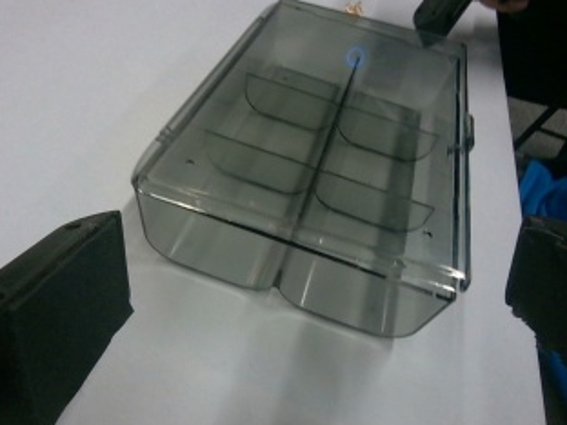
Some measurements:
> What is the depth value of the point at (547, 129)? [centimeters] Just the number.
112.9
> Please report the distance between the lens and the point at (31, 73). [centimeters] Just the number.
24.4
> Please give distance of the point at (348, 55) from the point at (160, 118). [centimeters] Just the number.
13.2
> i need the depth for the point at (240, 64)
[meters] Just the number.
0.217
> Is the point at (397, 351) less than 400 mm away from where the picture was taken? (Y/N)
Y.
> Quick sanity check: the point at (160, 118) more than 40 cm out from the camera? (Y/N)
N.
